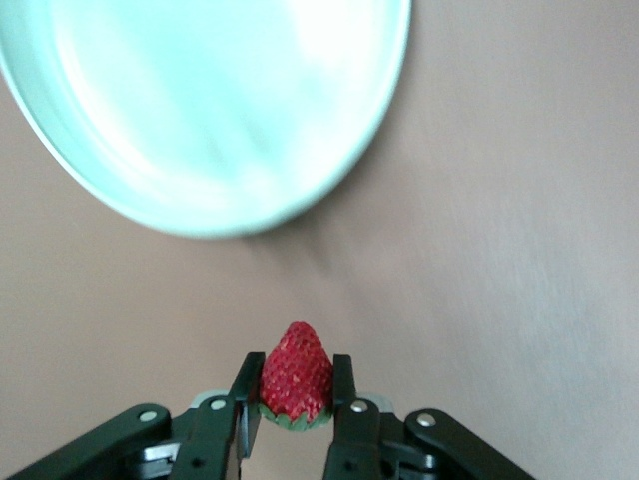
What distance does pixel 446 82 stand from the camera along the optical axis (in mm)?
175

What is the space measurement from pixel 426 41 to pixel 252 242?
134 mm

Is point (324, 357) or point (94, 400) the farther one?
point (94, 400)

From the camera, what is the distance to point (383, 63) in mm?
158

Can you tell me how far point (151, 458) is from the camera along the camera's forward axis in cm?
10.4

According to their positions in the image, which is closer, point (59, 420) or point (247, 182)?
point (247, 182)

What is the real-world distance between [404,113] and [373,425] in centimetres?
13.7

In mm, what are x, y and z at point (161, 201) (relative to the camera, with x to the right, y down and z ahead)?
(-87, -23, 207)

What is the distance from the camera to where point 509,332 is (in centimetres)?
20.7

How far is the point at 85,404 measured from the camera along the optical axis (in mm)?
299

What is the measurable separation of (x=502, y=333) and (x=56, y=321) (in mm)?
298

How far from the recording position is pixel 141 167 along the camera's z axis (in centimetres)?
21.1

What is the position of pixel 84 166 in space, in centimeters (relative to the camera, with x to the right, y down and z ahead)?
(-12.7, -4.1, 20.4)

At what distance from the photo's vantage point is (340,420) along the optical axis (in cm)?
11.1

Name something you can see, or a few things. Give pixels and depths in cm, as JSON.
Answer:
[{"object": "glossy round plate", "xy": [200, 110], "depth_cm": 19.9}]

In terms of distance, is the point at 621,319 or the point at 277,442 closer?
the point at 621,319

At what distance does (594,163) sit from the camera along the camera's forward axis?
0.565 feet

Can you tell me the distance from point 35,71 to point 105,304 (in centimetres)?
14.5
